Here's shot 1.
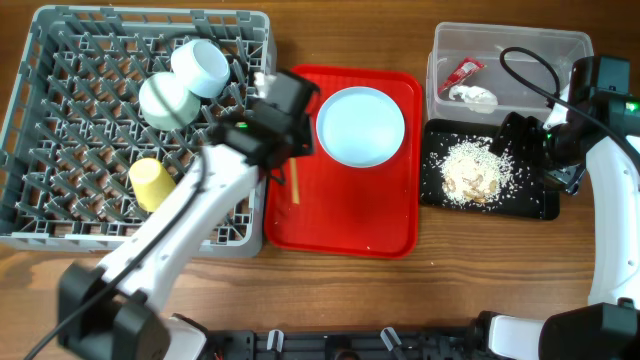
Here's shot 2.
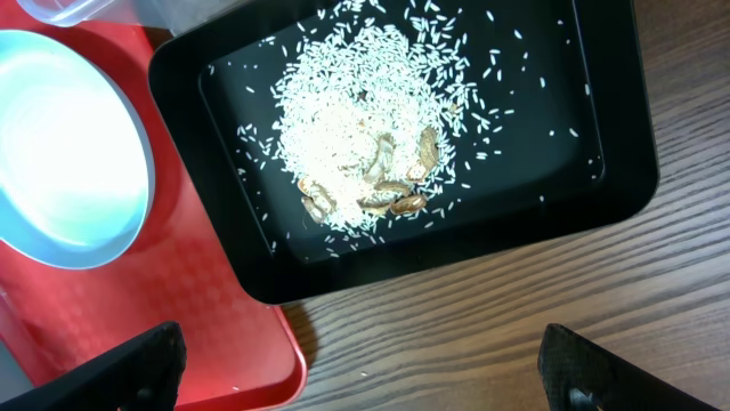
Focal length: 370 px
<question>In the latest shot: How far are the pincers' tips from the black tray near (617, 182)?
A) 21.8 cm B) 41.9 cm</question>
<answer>A)</answer>
